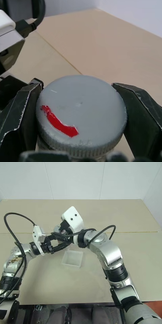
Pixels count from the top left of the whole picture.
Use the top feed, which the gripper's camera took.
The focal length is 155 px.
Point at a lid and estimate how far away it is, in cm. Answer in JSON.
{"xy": [81, 117], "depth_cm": 7.4}
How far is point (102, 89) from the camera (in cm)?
9.0
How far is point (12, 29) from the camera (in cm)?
10.6
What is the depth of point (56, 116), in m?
0.074
